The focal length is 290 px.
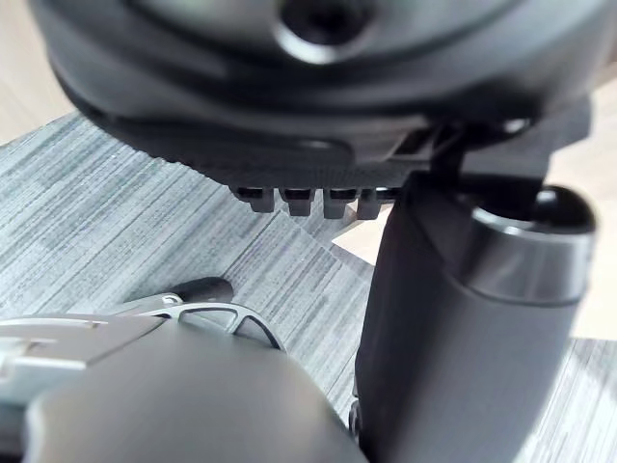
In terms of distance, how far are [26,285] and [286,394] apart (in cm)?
59.4

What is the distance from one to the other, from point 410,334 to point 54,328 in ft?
0.440

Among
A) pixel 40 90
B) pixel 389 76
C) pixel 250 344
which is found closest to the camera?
pixel 389 76

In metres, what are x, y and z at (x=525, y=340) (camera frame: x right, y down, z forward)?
(0.029, 0.013, 0.041)

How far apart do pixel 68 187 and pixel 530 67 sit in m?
0.650

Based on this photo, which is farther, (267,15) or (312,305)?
(312,305)

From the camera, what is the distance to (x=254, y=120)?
47 millimetres

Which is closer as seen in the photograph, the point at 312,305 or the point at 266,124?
the point at 266,124

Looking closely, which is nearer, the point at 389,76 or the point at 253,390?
the point at 389,76

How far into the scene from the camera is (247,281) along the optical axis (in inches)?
22.39

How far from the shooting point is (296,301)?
0.596m

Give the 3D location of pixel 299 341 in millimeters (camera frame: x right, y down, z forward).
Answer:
(-45, 192, 590)

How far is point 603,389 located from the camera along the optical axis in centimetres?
88.0

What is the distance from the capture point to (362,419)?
0.063 metres

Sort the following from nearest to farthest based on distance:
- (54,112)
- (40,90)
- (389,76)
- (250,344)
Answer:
(389,76), (250,344), (40,90), (54,112)

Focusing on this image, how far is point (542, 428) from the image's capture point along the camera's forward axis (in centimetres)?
78.2

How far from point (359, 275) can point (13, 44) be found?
2.073 ft

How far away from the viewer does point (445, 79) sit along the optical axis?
0.039m

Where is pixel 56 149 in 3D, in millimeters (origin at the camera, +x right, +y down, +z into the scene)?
(-456, -169, 489)

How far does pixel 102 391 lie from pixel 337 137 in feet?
0.255

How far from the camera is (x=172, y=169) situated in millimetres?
546

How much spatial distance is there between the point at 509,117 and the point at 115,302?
1.984 feet

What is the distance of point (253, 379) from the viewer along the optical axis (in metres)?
0.092
